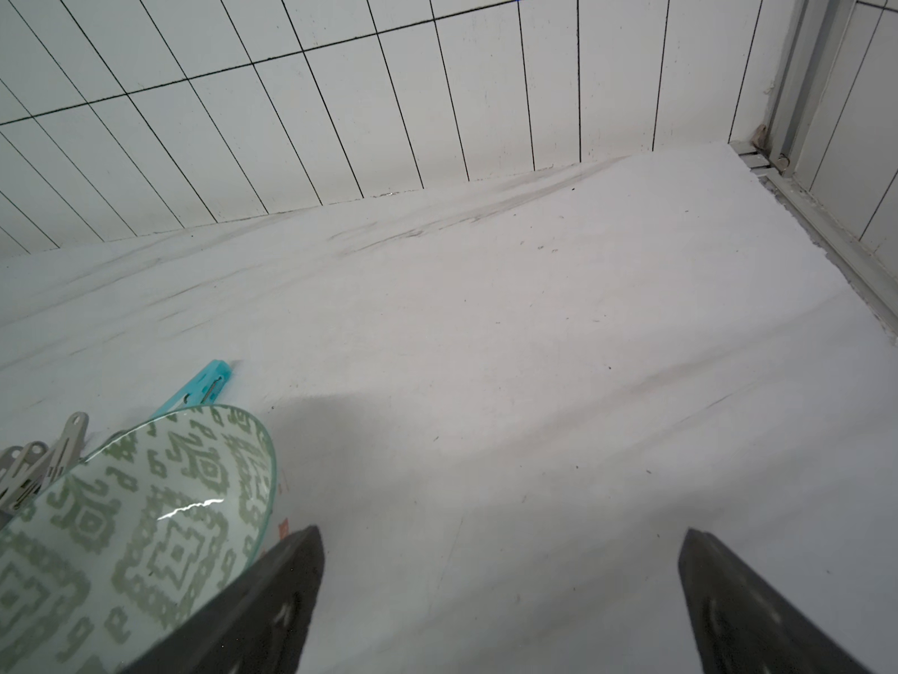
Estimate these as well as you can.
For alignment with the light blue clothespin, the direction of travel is left.
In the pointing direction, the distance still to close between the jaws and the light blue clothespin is 14.8 cm.
